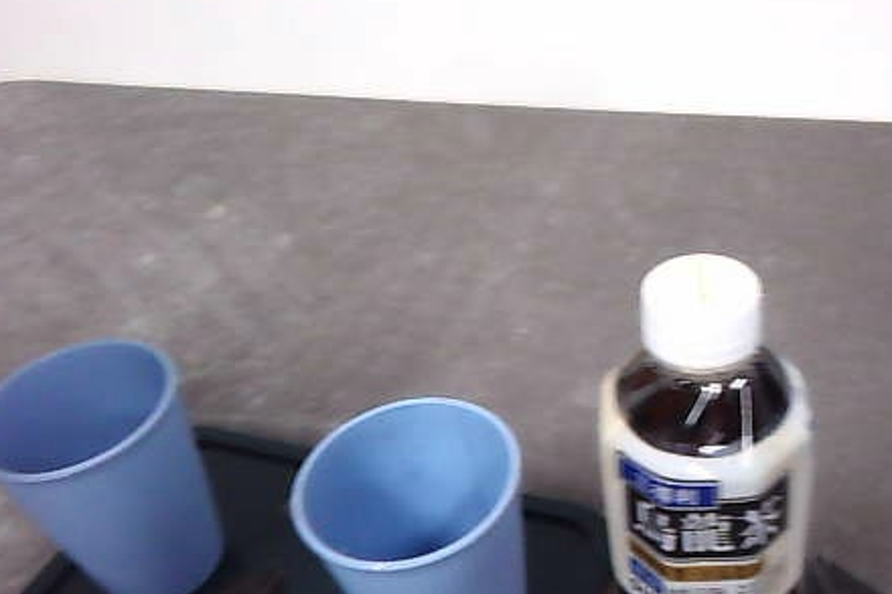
Does the blue cup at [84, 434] sit sideways between the bottle at [704, 416] and the image's left edge?
=> yes
In the camera image, which way should you move to go from the bottle at [704, 416] toward the blue cup, right or left?
=> left
Relative to the blue cup, does the bottle at [704, 416] belong to the foreground or the background of the shot?
=> the foreground
Does the blue cup fail to be nearer the camera than the bottle at [704, 416]?
=> yes
